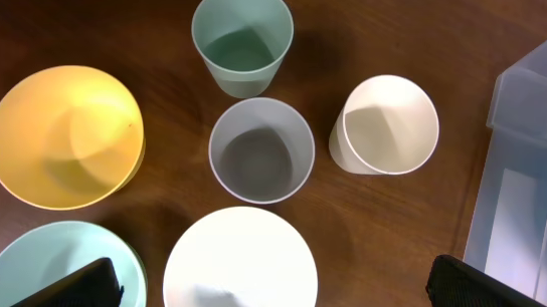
How far is the cream cup at (387, 123) to the grey cup at (261, 164)? I need it in cm.
Answer: 13 centimeters
Give me the depth of the grey cup at (261, 164). I need it in cm.
Answer: 31 centimeters
Would you say the white bowl at (241, 279) sits under 20 centimeters away from the camera?
Answer: no
How far is the yellow bowl at (65, 133) from me, looking through this camera? I need it in cm.
Answer: 30 centimeters
dist the yellow bowl at (65, 133) to the white bowl at (241, 279)? I need it in cm.
Answer: 21 centimeters
